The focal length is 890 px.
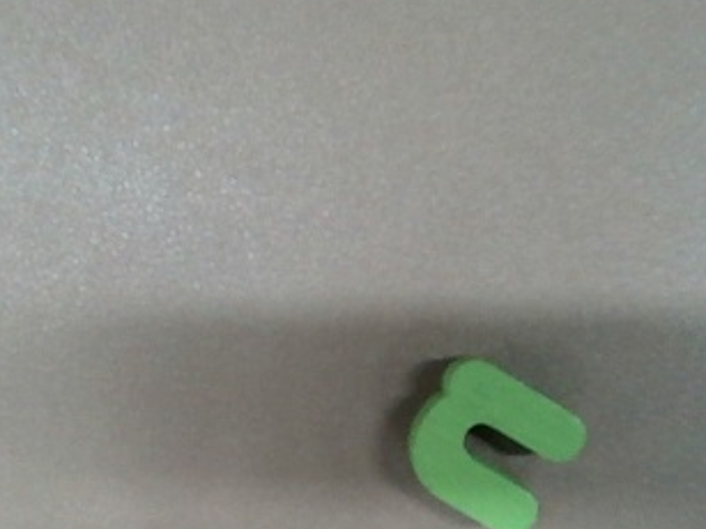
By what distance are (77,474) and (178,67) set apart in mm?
73

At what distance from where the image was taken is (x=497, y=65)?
0.157 m

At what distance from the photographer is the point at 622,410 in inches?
6.13

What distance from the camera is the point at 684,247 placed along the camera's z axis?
157 millimetres

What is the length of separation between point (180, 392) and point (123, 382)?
1.0cm

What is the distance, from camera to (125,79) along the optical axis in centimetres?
15.3

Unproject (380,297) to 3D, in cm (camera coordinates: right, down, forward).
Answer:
(0.4, 0.6, 15.4)

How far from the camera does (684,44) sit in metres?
0.158

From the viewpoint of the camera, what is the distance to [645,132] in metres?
0.157

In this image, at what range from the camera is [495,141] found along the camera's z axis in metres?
0.156

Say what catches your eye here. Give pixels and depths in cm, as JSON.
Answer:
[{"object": "green letter", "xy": [440, 440], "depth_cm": 14.7}]

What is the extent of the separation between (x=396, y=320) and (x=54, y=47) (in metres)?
0.076

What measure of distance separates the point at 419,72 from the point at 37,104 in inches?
2.59

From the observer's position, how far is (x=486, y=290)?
0.509 ft

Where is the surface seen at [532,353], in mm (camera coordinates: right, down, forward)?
(30, 15, 155)
